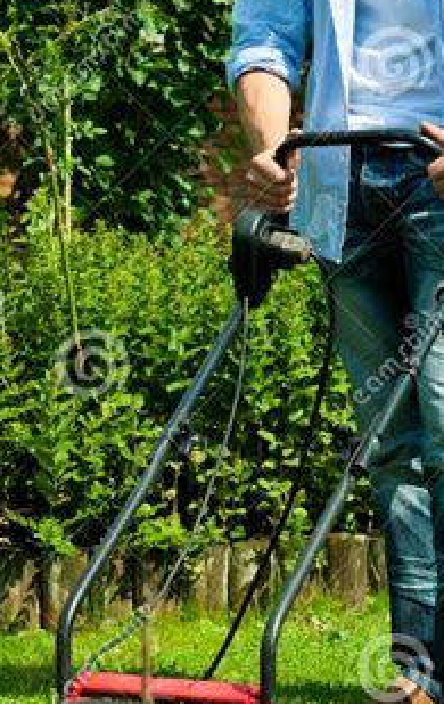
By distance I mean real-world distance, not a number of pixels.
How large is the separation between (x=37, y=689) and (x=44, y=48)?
2629 mm

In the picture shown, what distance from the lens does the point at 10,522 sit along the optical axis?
18.6 ft

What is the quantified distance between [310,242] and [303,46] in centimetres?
39

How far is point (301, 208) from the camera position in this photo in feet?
13.2

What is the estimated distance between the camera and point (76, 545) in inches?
226

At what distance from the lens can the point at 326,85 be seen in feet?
12.8

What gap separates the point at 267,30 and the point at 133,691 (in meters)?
1.36

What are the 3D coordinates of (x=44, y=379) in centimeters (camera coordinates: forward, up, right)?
(553, -7, -48)

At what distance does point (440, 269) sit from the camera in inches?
153

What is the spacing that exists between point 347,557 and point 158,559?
0.54 m

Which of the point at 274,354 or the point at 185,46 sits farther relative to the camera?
the point at 185,46

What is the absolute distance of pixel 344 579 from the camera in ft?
19.1

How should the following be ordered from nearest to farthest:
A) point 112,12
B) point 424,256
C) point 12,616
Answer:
point 424,256
point 12,616
point 112,12

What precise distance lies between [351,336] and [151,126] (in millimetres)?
3376

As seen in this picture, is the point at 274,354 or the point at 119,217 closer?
the point at 274,354

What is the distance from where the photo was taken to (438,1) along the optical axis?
3.84 meters

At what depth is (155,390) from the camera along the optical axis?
5.83m

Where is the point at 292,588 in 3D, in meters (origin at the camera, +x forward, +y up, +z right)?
(3.24, -0.37, 0.11)

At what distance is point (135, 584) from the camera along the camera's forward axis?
5653mm

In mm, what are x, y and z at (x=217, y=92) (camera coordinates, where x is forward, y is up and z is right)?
(7587, 965, -17)

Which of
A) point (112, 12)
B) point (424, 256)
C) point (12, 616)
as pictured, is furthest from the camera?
point (112, 12)

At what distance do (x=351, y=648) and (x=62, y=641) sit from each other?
199 cm

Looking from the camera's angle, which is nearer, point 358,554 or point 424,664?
point 424,664
